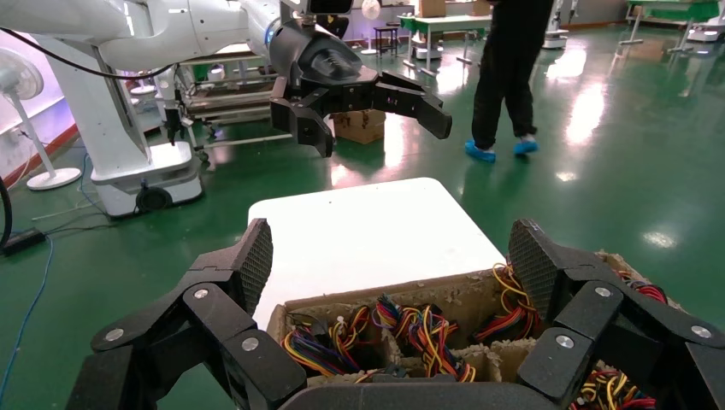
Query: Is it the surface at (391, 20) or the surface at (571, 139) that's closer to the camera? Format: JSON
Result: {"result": "surface at (571, 139)"}
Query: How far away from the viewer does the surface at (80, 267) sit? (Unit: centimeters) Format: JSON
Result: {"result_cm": 163}
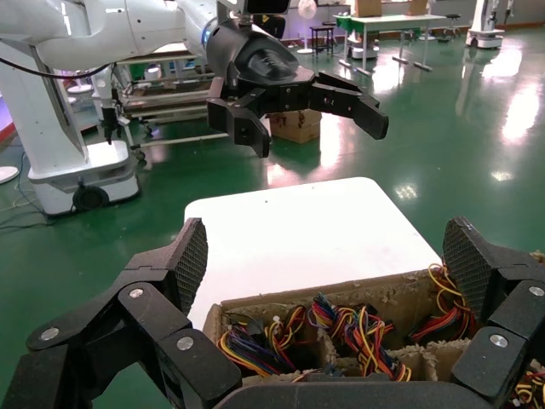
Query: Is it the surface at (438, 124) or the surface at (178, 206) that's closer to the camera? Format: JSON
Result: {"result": "surface at (178, 206)"}
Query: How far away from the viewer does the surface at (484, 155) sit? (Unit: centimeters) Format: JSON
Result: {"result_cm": 219}
